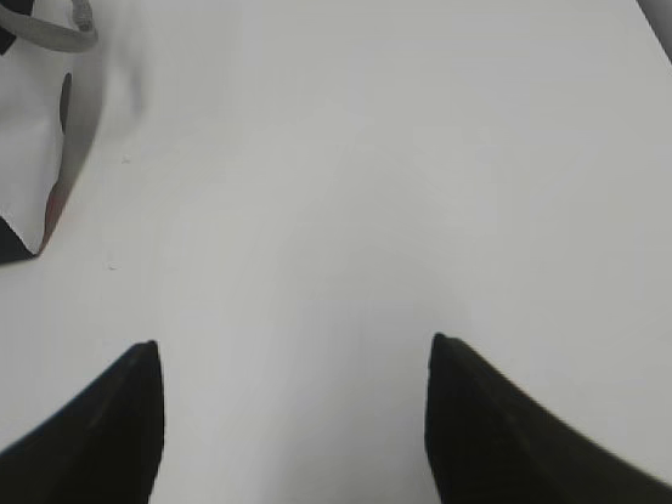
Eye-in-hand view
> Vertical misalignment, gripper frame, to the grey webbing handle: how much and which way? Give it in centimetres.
4 centimeters up
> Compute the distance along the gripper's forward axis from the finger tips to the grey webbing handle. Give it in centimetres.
29 centimeters
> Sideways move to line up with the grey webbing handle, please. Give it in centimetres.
14 centimeters to the left
